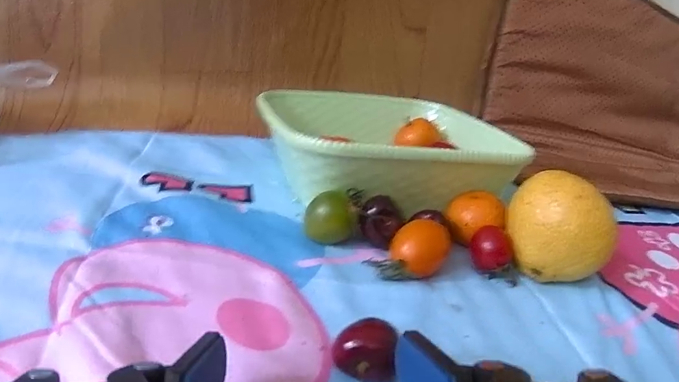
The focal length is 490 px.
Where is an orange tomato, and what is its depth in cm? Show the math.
Pixel: (416, 133)
Edges: (396, 132), (440, 132)
Size in pixels = 440 - 396 = 44 px
Actual size ≈ 3.7 cm
Distance from the camera = focal length × actual size / size in pixels = 490 × 3.7 / 44 = 41.2 cm
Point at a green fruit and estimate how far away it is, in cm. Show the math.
Pixel: (330, 218)
Edges: (329, 191), (329, 244)
Size in pixels = 244 - 191 = 53 px
Actual size ≈ 2.9 cm
Distance from the camera = focal length × actual size / size in pixels = 490 × 2.9 / 53 = 26.8 cm
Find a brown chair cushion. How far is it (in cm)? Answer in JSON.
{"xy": [596, 75], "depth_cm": 48.3}
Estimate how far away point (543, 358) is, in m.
0.201
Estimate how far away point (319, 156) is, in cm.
26.4
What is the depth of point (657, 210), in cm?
39.0
